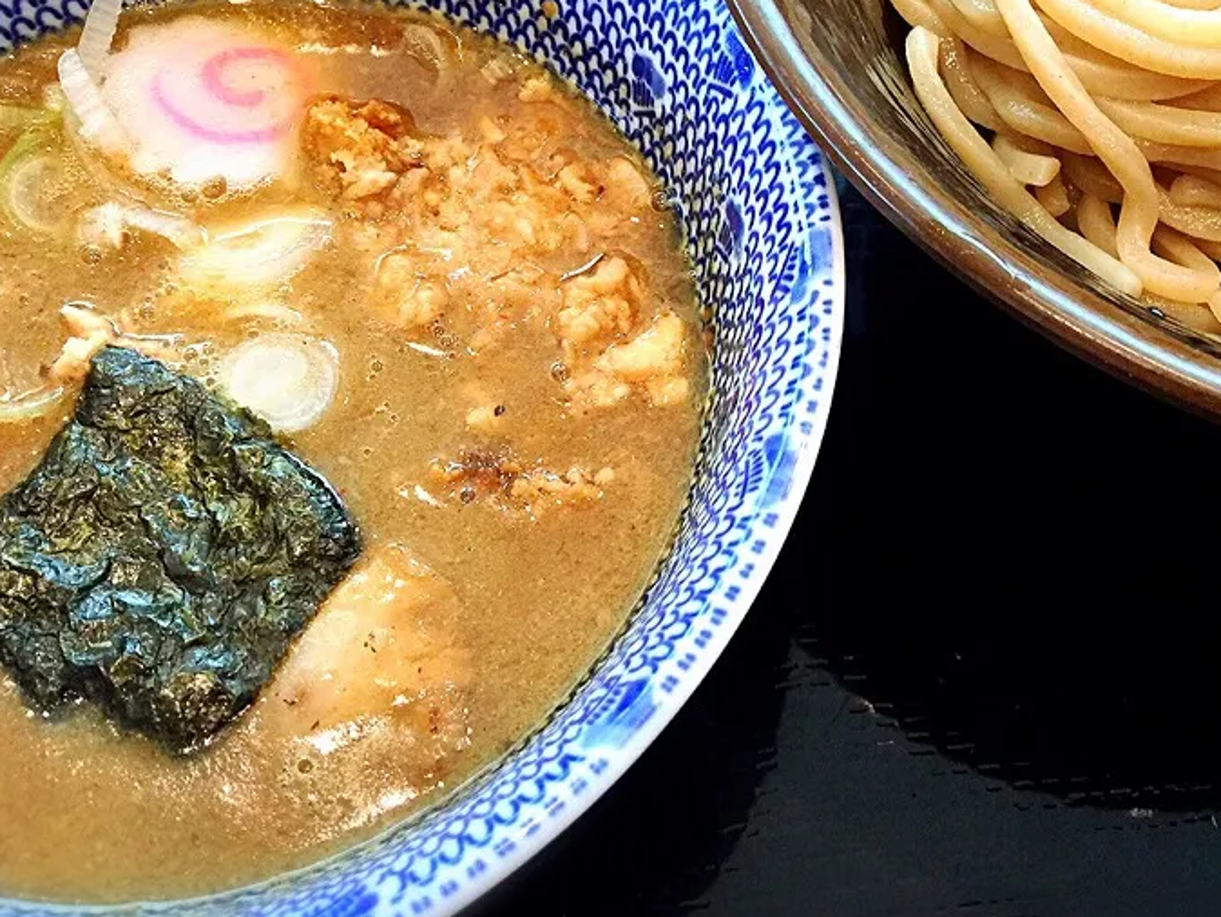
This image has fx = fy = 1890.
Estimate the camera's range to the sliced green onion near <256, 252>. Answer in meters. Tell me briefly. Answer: The sliced green onion near <256, 252> appears at a camera distance of 0.265 meters.
